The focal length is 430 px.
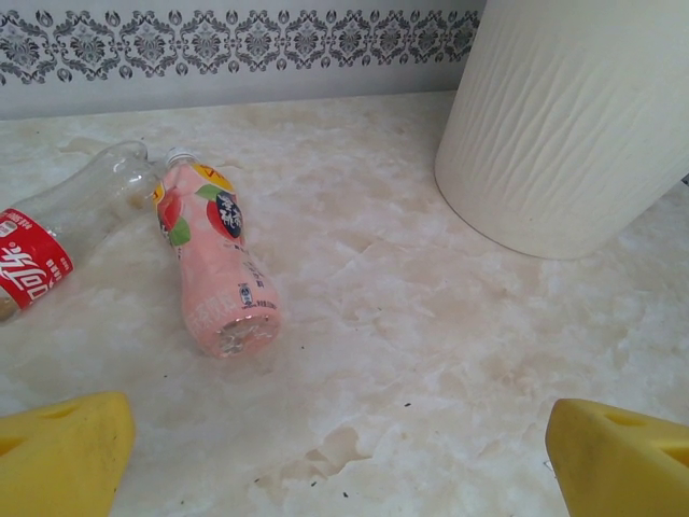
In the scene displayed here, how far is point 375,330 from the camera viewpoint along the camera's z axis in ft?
1.173

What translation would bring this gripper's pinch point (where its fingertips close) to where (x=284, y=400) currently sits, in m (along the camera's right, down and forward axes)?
(-0.039, 0.066, 0.215)

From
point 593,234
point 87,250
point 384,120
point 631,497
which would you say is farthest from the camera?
point 384,120

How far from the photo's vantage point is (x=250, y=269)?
301 millimetres

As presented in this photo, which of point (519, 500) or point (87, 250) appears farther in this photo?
point (87, 250)

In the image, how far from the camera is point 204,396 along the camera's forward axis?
11.85 inches

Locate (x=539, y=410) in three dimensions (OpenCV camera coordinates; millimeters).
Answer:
(161, 118, 333)

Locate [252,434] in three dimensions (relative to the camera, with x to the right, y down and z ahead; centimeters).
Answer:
(-5.8, 11.9, 29.0)

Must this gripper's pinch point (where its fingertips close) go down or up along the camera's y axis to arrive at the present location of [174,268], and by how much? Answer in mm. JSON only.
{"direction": "up", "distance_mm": 28}

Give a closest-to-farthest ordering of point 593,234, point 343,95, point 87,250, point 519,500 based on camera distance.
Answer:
point 519,500, point 87,250, point 593,234, point 343,95

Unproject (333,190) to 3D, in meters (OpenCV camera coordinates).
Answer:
(-0.004, -0.078, 0.458)

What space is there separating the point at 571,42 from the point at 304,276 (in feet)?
0.887

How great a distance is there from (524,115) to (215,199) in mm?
263

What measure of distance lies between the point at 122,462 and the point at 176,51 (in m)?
0.486

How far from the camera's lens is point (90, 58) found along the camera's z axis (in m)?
0.440

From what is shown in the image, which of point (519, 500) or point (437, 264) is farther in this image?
point (437, 264)

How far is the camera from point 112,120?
1.550 ft

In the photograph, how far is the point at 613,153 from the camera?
12.98 inches

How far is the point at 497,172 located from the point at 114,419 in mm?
385

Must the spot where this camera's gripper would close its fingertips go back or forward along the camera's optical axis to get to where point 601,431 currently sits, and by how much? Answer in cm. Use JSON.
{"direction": "back", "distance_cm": 1.7}

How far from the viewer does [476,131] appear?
400mm

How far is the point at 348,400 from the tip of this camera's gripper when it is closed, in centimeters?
23.3

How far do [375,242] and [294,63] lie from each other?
0.274m

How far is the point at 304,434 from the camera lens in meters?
0.295

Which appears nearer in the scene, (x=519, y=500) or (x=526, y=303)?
(x=519, y=500)

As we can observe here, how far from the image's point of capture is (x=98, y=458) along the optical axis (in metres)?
0.082
